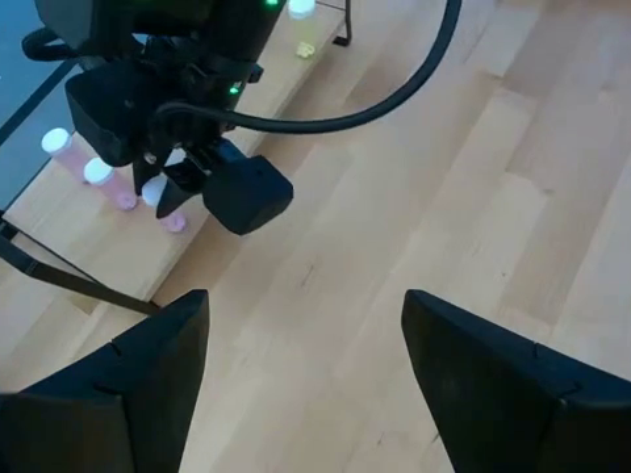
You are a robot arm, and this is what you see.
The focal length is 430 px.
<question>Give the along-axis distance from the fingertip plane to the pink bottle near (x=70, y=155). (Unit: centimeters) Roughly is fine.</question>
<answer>32</answer>
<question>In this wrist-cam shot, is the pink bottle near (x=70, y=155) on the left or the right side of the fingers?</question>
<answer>left</answer>
